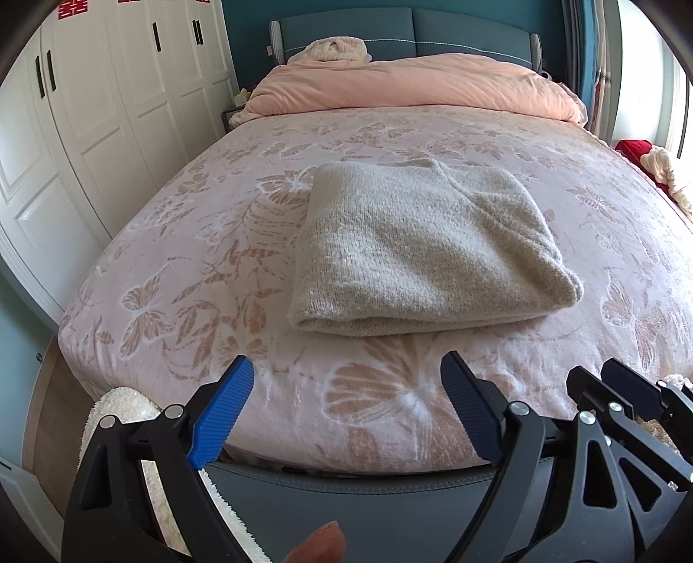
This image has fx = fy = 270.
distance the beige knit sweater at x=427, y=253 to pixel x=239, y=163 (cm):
51.4
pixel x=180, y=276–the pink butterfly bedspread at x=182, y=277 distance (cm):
0.6
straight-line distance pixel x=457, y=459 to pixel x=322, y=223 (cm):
22.2
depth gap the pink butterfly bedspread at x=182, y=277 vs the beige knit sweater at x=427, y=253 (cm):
8.6
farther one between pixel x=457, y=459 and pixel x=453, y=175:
pixel x=453, y=175
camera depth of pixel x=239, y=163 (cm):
53.2
